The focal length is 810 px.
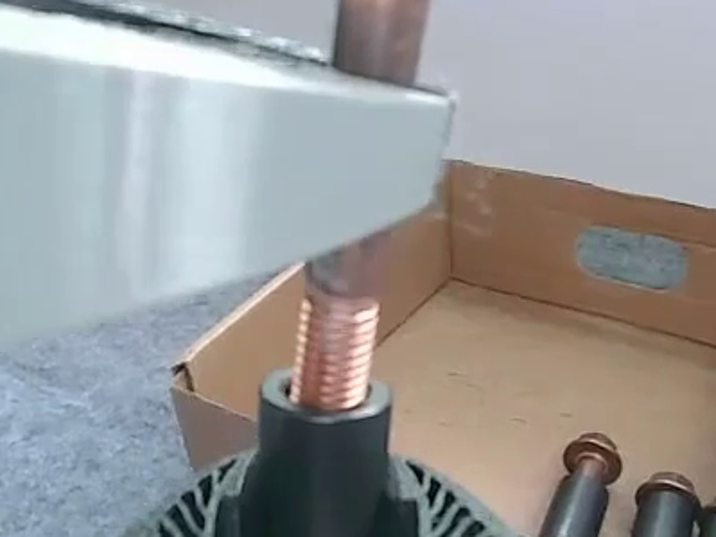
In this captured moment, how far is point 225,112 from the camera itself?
0.069 metres

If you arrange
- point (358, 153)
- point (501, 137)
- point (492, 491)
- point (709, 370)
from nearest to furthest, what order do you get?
point (358, 153)
point (492, 491)
point (709, 370)
point (501, 137)

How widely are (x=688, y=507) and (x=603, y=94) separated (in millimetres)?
266

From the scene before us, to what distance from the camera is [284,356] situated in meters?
0.283

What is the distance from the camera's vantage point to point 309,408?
0.352 feet

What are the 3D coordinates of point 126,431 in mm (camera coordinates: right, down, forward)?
(-92, 65, 327)

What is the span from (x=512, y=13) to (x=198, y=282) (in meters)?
0.424

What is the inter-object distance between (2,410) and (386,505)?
0.921 ft

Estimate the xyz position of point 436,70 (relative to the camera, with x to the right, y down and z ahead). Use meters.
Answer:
(0.048, -0.119, 0.501)

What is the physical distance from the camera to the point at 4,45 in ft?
0.179

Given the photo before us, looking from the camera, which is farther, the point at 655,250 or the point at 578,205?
the point at 655,250

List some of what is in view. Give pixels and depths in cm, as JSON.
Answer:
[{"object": "black sleeve", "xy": [318, 475], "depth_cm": 10.7}]

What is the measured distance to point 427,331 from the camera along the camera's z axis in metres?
0.362

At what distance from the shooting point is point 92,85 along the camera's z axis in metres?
0.060

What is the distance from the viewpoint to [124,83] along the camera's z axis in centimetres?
6.1

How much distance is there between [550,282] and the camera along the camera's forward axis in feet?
1.201

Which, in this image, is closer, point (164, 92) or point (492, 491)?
point (164, 92)

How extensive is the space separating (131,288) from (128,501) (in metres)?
0.246
